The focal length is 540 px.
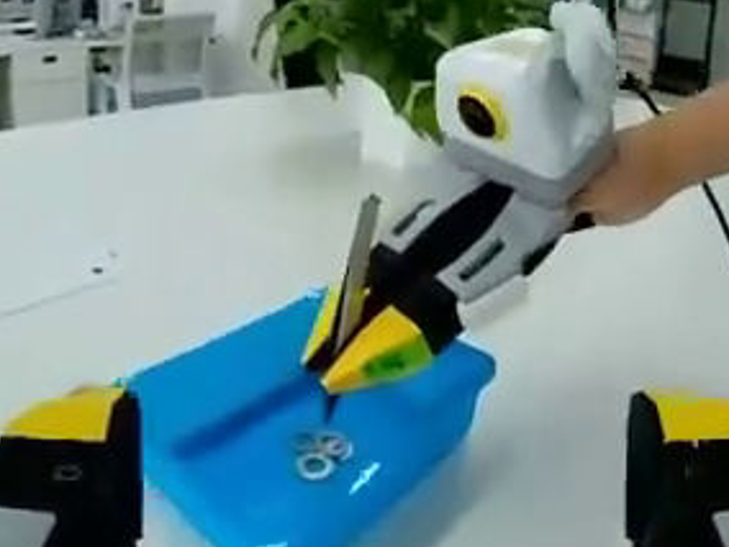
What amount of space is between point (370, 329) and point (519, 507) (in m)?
0.126

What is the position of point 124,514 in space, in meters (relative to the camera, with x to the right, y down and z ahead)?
(-0.042, 0.045, 0.084)

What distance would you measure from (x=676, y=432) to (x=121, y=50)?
282.4 cm

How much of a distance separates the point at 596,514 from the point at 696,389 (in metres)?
0.146

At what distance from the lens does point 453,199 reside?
26.5cm

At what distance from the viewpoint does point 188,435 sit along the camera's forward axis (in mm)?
281

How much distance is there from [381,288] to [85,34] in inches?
118.97

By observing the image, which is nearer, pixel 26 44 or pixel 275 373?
pixel 275 373

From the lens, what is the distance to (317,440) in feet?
0.958

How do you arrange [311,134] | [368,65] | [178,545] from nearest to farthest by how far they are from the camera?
[178,545]
[368,65]
[311,134]

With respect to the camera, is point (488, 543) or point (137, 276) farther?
point (137, 276)

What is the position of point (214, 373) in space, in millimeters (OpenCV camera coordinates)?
(-81, 57, 286)

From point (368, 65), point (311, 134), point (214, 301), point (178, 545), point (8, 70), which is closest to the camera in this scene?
point (178, 545)

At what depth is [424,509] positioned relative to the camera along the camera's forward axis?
25.5 centimetres

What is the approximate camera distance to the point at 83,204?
0.556 m

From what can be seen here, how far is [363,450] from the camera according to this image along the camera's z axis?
28.8 centimetres

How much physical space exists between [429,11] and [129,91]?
2187 mm

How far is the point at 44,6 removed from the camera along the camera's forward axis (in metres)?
2.580

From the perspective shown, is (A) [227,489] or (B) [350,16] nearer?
(A) [227,489]

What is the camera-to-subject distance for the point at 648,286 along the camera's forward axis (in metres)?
0.465

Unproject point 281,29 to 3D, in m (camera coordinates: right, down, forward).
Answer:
(-0.113, -0.317, 0.657)

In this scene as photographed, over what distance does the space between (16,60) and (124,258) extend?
2.265m

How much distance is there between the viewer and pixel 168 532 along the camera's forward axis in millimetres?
227
